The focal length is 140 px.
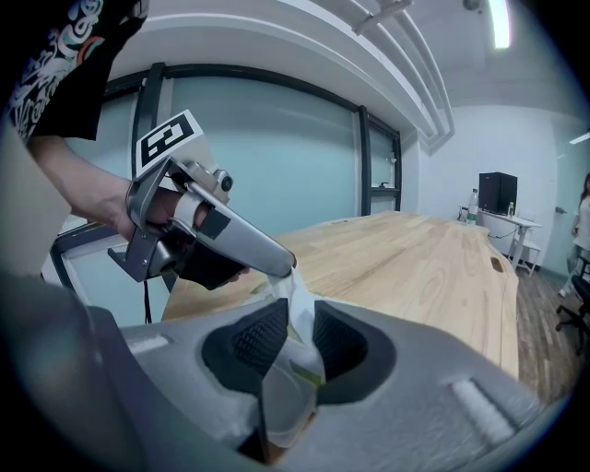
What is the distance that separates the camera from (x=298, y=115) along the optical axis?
2.927ft

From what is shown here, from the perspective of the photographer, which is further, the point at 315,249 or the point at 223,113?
the point at 223,113

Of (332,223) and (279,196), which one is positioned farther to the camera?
(279,196)

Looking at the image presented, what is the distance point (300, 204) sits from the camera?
3.556 ft

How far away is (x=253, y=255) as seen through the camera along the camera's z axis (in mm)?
100

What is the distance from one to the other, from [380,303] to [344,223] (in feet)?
1.858

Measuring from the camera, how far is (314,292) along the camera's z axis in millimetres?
230

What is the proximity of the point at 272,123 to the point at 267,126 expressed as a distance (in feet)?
0.155

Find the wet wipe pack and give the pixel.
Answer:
(298, 303)

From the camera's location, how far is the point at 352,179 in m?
1.331

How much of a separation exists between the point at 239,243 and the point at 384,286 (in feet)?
0.840

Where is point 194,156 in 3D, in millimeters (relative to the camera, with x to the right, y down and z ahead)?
(-92, -67, 99)

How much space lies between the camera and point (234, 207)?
2.747ft

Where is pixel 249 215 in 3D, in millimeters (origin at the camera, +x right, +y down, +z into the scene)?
(-324, -109, 898)

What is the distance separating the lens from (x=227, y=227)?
9.1 centimetres

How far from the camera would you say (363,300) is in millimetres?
199

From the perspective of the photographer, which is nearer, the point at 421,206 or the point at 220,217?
the point at 220,217

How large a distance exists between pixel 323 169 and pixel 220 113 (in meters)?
0.860
